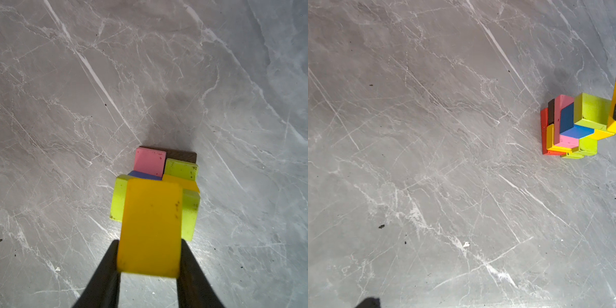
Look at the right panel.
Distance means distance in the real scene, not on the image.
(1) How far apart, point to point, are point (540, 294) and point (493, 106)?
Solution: That's roughly 24.2 centimetres.
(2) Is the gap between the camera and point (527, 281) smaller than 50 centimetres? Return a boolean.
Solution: True
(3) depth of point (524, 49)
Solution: I'd say 35.3 centimetres.
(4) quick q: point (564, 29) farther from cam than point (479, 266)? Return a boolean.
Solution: True
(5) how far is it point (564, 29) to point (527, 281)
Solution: About 35.5 centimetres.
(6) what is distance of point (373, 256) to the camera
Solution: About 27.1 centimetres.
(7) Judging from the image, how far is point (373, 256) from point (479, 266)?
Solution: Somewhere around 11.9 centimetres.
